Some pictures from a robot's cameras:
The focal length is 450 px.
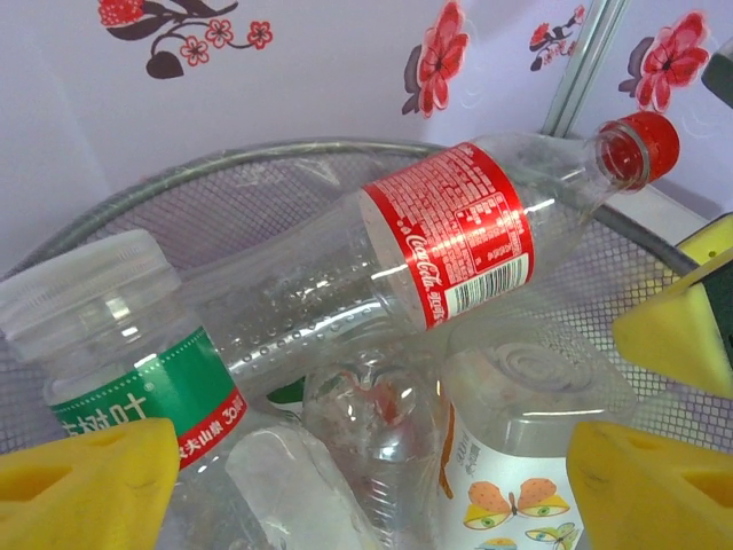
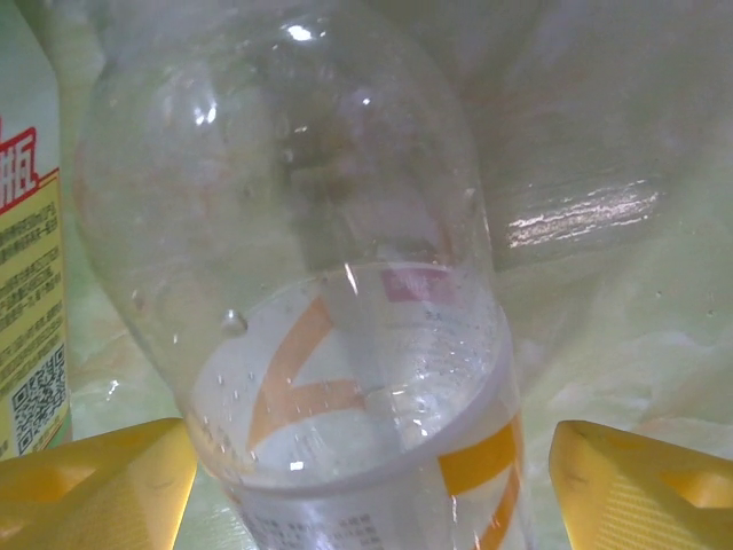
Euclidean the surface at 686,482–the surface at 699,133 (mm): 81
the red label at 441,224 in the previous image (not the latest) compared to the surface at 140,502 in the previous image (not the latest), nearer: surface at 140,502 in the previous image (not the latest)
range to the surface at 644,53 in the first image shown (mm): 585
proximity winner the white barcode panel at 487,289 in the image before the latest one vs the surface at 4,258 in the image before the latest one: white barcode panel at 487,289 in the image before the latest one
